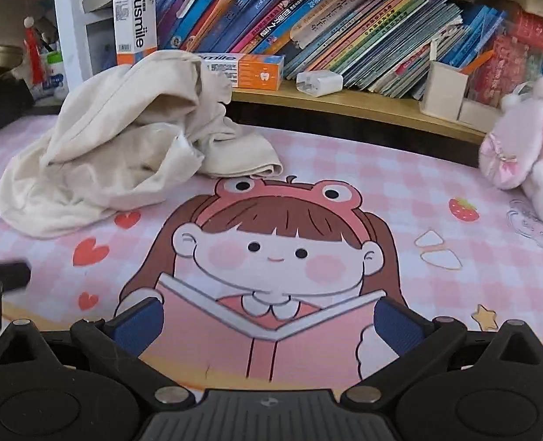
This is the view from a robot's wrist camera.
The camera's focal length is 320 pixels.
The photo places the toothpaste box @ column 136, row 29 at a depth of 37.3 cm.
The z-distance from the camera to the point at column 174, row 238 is 25.2 cm.
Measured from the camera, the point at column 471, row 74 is 36.6 cm away.
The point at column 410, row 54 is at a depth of 39.2 cm.
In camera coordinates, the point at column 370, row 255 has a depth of 24.8 cm.
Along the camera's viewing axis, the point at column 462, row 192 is 32.8 cm out.
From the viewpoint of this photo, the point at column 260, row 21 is 40.5 cm away.
